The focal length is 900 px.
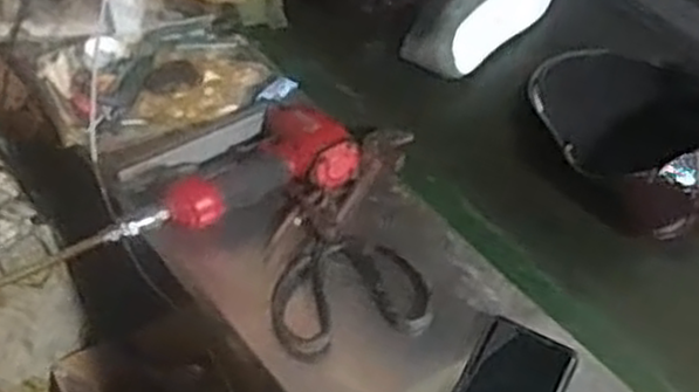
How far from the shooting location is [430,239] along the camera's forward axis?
829mm

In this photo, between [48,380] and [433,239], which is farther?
[48,380]

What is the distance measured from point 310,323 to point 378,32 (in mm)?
435

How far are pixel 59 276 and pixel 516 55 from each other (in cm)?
67.0

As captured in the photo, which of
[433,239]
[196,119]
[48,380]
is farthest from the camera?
[48,380]

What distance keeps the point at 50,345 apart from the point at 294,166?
0.68 meters

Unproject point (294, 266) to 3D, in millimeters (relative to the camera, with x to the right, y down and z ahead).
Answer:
(-50, 63, 800)

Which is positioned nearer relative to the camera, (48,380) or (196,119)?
(196,119)

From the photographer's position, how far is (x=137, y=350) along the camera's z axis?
143.6 cm

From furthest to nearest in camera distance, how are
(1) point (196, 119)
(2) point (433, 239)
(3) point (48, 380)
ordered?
(3) point (48, 380)
(1) point (196, 119)
(2) point (433, 239)

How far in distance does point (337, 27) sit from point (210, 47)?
0.16 metres

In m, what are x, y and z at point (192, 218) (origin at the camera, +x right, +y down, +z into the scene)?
(-0.142, 0.020, 0.805)

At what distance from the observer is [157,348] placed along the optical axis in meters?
1.43

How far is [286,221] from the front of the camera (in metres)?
0.83

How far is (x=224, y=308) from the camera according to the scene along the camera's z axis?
29.97 inches

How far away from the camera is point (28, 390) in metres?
1.37

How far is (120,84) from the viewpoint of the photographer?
96.8cm

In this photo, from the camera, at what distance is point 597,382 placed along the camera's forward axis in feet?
2.37

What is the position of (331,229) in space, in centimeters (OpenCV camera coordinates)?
(-1.7, 3.1, 81.5)

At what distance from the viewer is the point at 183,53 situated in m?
0.98

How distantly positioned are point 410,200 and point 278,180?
0.13 m

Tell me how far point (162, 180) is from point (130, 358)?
69.3 cm
